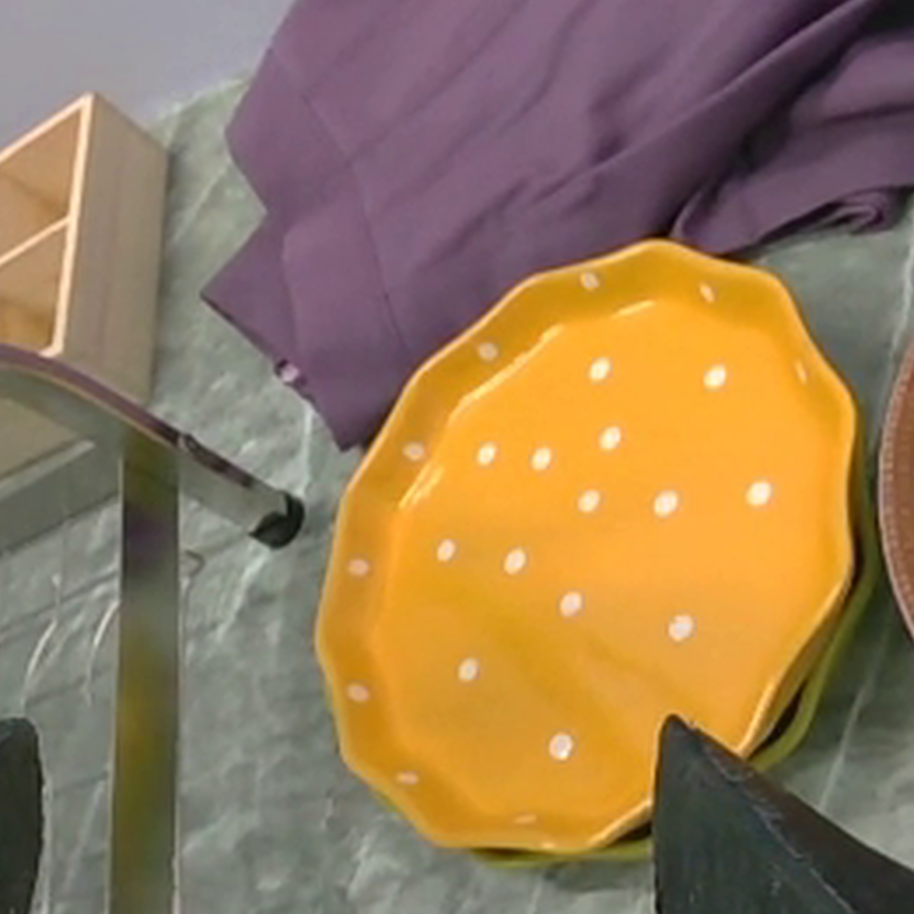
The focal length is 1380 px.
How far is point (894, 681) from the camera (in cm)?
38.1
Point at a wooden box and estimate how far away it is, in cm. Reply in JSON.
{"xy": [47, 236], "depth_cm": 65.6}
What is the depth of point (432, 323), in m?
0.50
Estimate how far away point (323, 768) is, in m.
0.50
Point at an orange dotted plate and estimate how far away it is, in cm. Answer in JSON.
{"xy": [590, 551], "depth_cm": 42.6}
